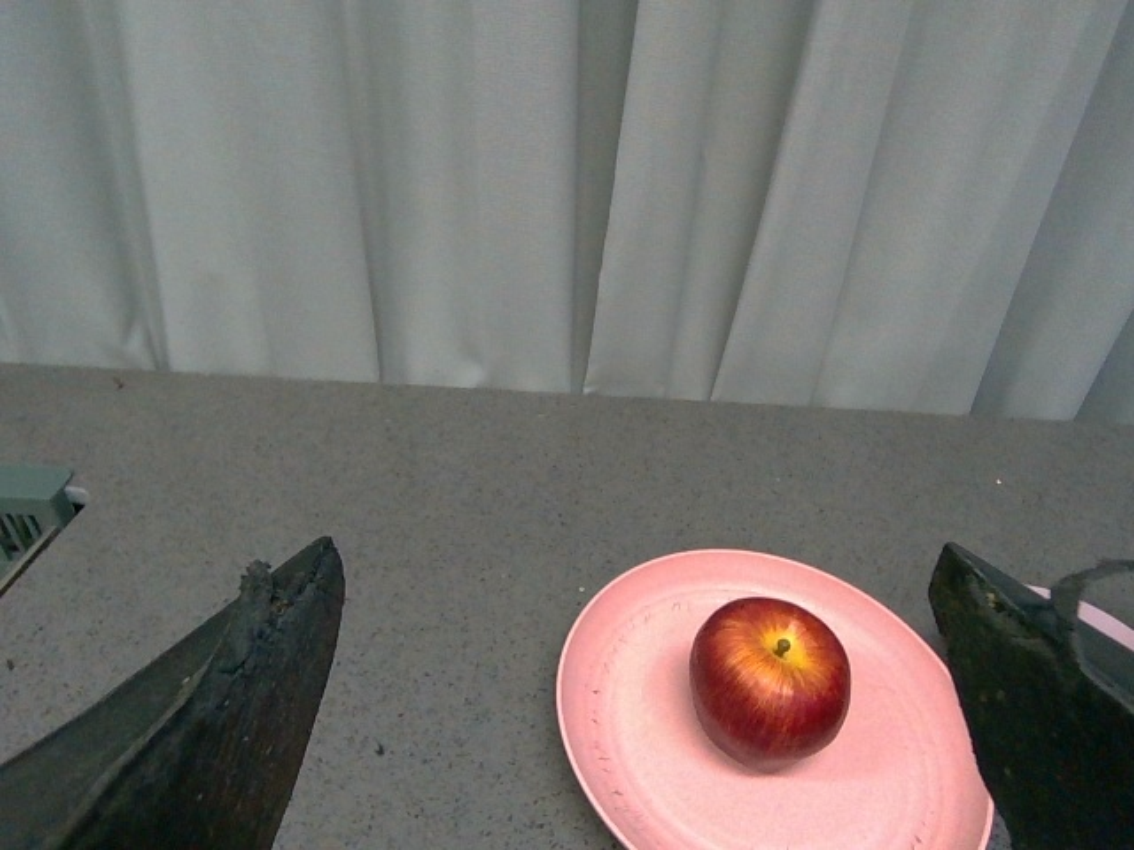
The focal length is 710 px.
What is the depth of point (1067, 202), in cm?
61.7
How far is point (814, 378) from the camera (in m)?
0.69
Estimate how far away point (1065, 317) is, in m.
0.67
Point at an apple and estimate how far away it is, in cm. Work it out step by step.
Position in the image: (769, 668)
Endpoints: (769, 597), (769, 771)
Span in pixels = 771 - 597 = 174 px
Actual span ≈ 8.4 cm
Depth = focal length · actual span / span in pixels = 710 · 8.4 / 174 = 34.3 cm
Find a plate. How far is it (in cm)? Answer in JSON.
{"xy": [895, 783], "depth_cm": 36.7}
